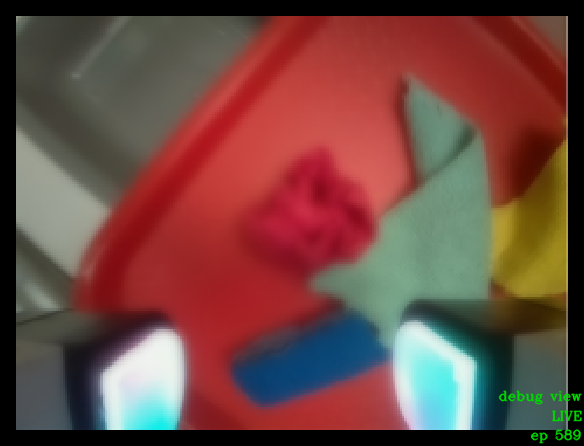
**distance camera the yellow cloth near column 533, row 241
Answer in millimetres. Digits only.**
141

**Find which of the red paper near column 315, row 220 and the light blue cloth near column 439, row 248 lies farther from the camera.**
light blue cloth

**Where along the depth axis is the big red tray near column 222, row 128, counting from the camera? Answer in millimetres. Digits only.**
152

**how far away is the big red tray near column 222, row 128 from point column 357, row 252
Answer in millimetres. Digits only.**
96

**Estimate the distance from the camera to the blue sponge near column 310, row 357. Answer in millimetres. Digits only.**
139

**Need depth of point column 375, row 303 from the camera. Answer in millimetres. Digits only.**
149

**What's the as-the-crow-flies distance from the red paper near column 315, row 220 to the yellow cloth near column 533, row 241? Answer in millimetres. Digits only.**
121

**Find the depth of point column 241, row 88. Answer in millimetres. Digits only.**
148

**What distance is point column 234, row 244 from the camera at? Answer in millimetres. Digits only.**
158

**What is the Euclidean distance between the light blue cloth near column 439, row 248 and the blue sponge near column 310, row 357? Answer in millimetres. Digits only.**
89

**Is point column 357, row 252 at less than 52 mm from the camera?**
no

